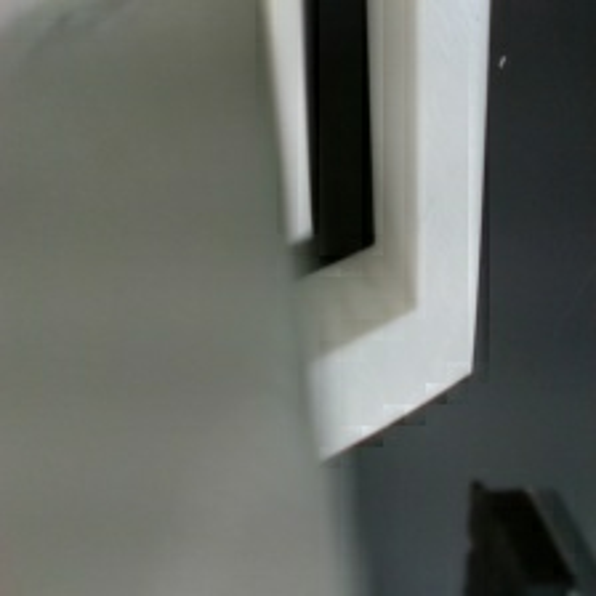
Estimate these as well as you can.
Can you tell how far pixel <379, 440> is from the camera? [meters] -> 0.166 meters
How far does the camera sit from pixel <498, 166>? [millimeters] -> 151 millimeters
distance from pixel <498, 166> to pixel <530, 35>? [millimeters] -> 26 millimeters
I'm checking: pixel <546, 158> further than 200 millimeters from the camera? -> No
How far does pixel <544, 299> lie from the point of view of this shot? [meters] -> 0.173 meters
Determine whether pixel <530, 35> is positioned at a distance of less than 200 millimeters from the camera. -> Yes
